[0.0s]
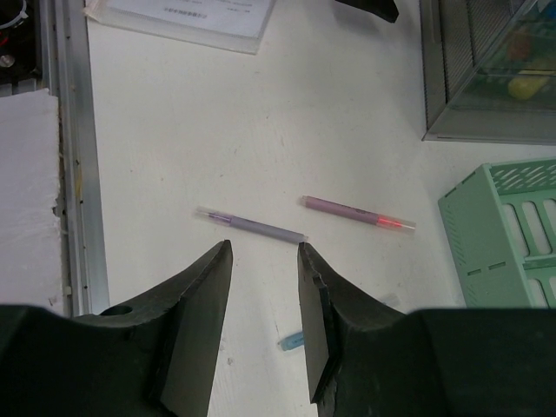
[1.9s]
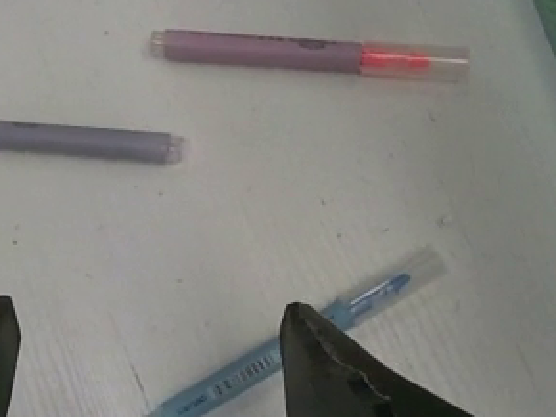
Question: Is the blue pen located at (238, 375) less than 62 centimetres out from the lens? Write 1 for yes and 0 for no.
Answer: 1

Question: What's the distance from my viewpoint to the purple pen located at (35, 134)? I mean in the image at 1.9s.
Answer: Roughly 28.6 centimetres from the viewpoint.

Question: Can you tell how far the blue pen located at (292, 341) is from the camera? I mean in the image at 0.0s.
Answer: About 31.3 centimetres from the camera.

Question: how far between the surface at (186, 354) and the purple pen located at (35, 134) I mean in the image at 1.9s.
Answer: Just about 10.4 centimetres.

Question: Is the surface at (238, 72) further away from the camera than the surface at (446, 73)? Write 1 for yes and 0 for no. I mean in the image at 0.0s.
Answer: 1

